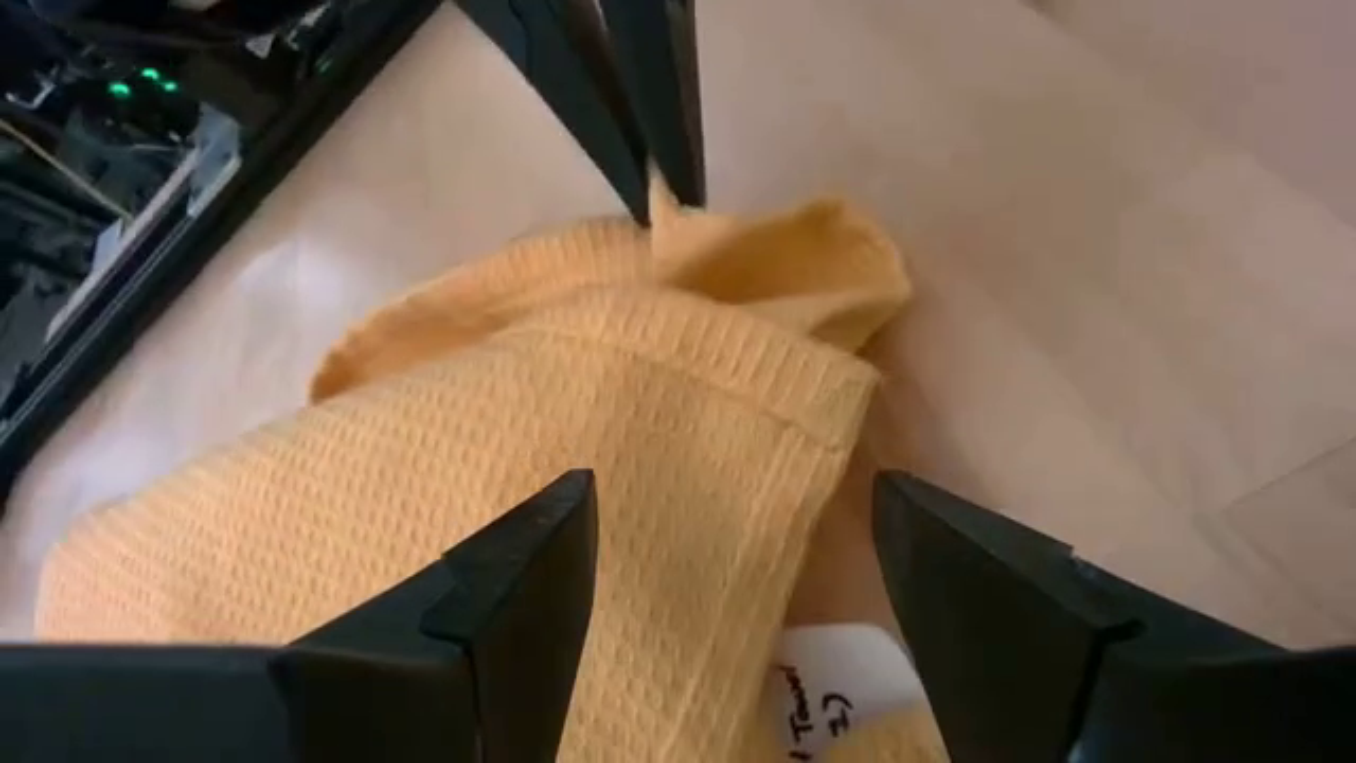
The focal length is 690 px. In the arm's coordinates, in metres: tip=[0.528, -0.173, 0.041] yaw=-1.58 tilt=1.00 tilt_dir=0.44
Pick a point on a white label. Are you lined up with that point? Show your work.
White label: pixel (827, 713)
Going straight down, the gripper lands at: (779, 526)
Error right in the picture ≈ -0.005 m (as if seen from straight overhead; perspective puts the point's pixel right of the landing spot)
Error up in the picture ≈ -0.028 m
Picture right, in the arm's axes = (cos(yaw), sin(yaw)) = (cos(-1.58), sin(-1.58)) = (-0.009, -1.000)
Picture up, in the arm's axes = (-sin(yaw), cos(yaw)) = (1.000, -0.009)
Move = error right × picture right + error up × picture up = -0.005 × (-0.009, -1.000) + (-0.028) × (1.000, -0.009) = (-0.028, 0.005) m
New position = tip + move = (0.528, -0.173) + (-0.028, 0.005) = (0.500, -0.168) m
Distance to move = √((-0.028)² + 0.005²) = 0.028 m
Lined up (within 0.02 m)? 0.028 ≥ 0.02, so no
